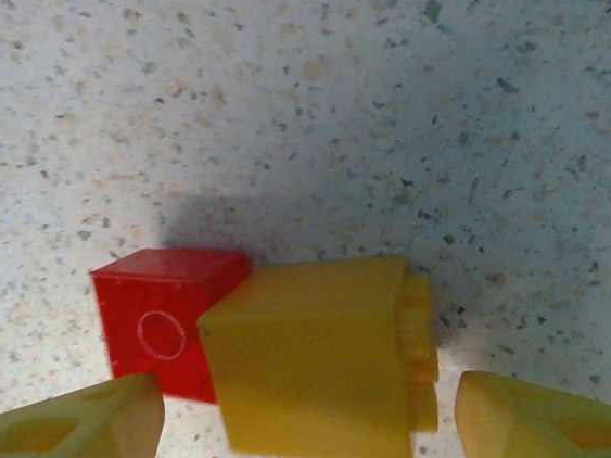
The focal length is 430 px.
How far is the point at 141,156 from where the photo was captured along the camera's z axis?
0.11 meters

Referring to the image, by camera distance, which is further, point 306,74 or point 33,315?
point 33,315

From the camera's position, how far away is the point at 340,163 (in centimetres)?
9.8

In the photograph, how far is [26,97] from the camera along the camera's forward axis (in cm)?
11.9

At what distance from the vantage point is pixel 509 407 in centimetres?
7.2

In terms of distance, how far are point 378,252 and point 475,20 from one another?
0.05m

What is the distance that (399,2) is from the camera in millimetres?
86

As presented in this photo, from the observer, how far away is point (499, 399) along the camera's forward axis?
7.5 centimetres

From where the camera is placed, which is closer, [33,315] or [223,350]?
[223,350]

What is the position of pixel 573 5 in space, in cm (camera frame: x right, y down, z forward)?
(4.9, -4.1, 7.8)

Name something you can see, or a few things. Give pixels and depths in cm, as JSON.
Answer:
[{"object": "yellow brick", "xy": [312, 356], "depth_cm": 7.8}, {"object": "small red brick", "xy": [161, 319], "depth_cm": 9.7}, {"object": "table", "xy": [387, 102], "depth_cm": 9.2}]

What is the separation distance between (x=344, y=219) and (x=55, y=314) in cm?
10.4

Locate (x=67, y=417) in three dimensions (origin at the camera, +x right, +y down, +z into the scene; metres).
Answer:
(-0.040, 0.032, 0.070)

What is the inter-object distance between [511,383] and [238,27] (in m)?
0.10

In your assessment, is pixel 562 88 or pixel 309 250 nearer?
pixel 562 88

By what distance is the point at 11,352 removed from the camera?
15.1 centimetres

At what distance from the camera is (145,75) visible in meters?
0.11
